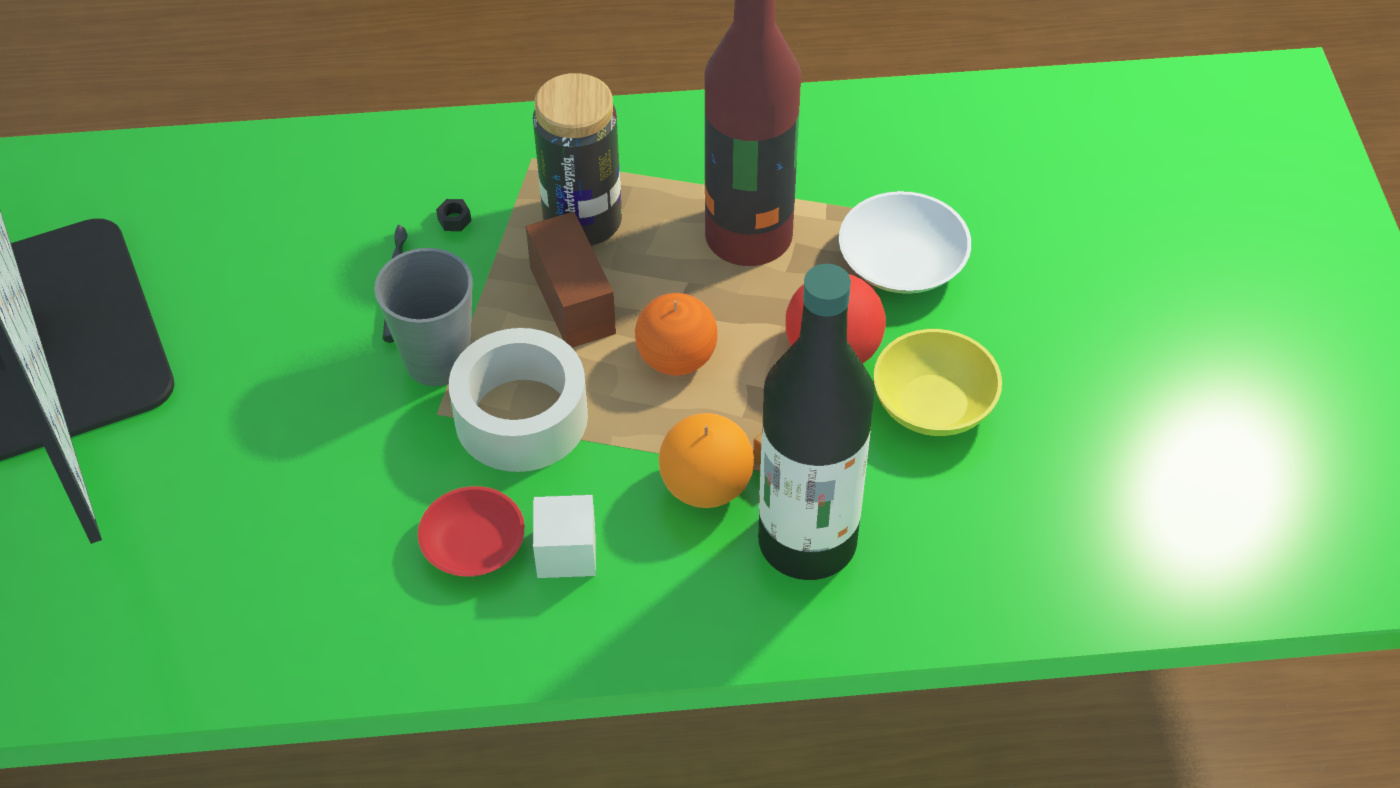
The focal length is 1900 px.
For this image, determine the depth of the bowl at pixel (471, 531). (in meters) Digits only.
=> 1.45
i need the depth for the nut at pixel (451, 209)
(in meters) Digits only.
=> 1.65
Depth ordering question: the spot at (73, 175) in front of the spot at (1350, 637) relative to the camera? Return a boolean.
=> false
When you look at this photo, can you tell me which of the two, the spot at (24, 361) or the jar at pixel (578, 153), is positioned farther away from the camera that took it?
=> jar at pixel (578, 153)
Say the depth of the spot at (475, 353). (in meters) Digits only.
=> 1.50
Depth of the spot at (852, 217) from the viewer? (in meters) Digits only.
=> 1.61
